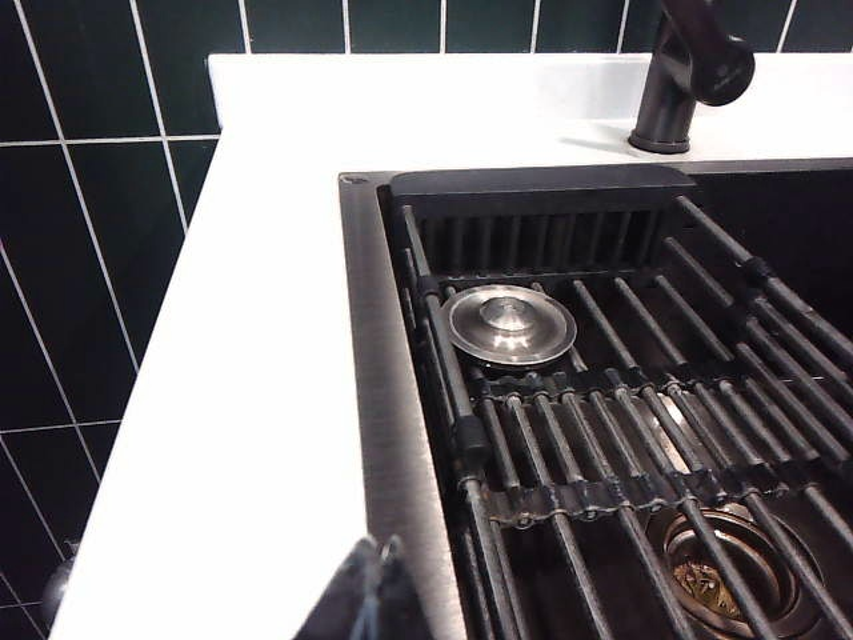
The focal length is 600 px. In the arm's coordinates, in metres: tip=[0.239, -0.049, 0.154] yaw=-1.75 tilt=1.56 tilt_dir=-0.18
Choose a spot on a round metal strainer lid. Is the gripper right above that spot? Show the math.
Round metal strainer lid: at (507, 326)
Going straight down, the gripper lands: below the picture
Offset right in the picture ≈ 0.047 m
Offset up in the picture ≈ 0.255 m
Picture right, in the arm's axes = (cos(yaw), sin(yaw)) = (cos(-1.75), sin(-1.75)) = (-0.178, -0.984)
Picture up, in the arm's axes = (-sin(yaw), cos(yaw)) = (0.984, -0.178)
Move = offset right × picture right + offset up × picture up = 0.047 × (-0.178, -0.984) + 0.255 × (0.984, -0.178) = (0.243, -0.092) m
New position = tip + move = (0.239, -0.049) + (0.243, -0.092) = (0.482, -0.141) m
Length of the move = √(0.243² + (-0.092)²) = 0.260 m
Lined up (within 0.02 m)? 0.260 ≥ 0.02, so no
